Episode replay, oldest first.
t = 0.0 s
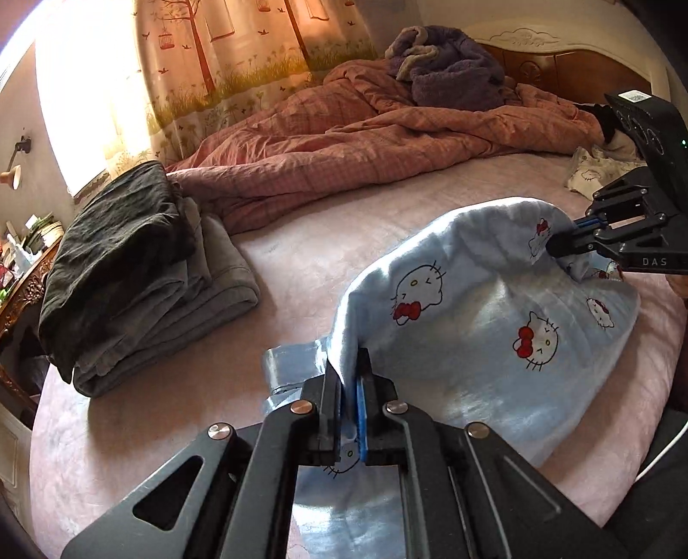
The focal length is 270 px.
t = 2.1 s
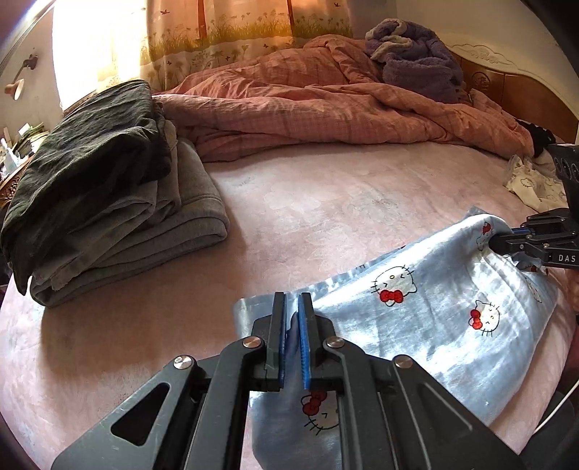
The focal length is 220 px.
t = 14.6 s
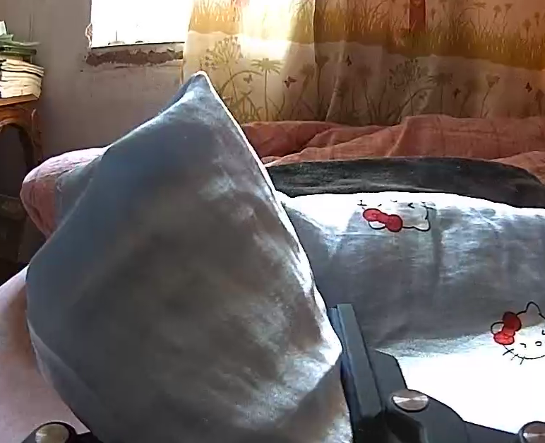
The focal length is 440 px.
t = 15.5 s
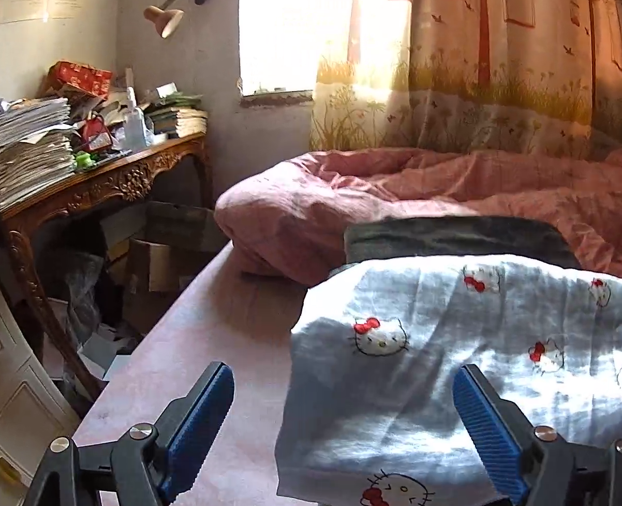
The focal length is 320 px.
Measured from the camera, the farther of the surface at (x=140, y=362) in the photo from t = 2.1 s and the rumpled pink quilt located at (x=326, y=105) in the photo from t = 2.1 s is the rumpled pink quilt located at (x=326, y=105) in the photo from t = 2.1 s.
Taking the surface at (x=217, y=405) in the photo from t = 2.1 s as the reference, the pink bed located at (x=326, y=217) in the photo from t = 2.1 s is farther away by 19cm.
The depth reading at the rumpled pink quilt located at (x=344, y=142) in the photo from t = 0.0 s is 45cm.
